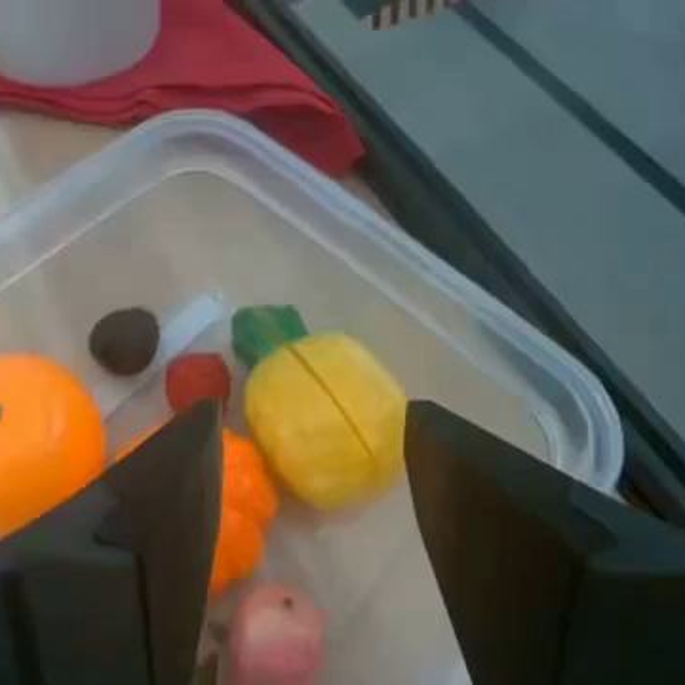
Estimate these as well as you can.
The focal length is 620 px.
Q: 3 cm forward along the gripper axis — would that still leave it short of the fruit at pixel (10,421)?
A) Yes
B) No
A: A
Q: Quick one: lateral offset from the jaws to the fruit at pixel (10,421)?
A) 7.6 cm left
B) 7.6 cm right
A: A
